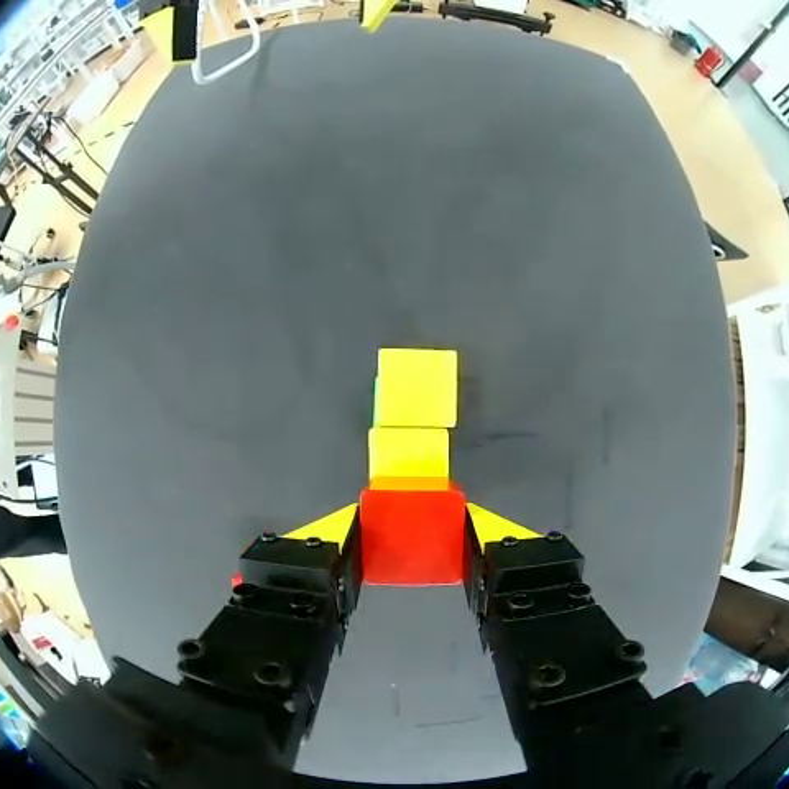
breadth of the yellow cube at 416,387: 31 millimetres
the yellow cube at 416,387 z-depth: 130 millimetres
